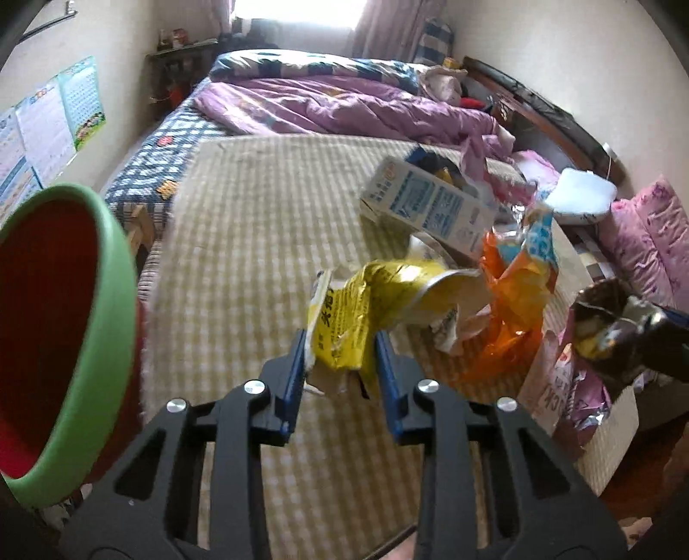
- Give me the range from the camera to pixel column 192, row 244. A rough figure will do.
- 180 mm.
- Distance of pixel column 218, row 318 from the lens? A rough figure will do.
- I'd say 156 mm.
- depth of pixel column 383, row 477
A rough figure will do.
- It's about 118 mm away.
- Depth check: is pixel column 131, row 269 in front of pixel column 492, row 370 from the camera's point of view? Write 1 for yes and 0 for no.
- 1
- From where the camera stands, is pixel column 141, row 243 or pixel column 172, row 91 closer?
- Pixel column 141, row 243 is nearer the lens.
- Judging from the image, how far is pixel column 131, row 269 from pixel column 141, row 243? A rough figure will do.
- I'd say 604 mm.
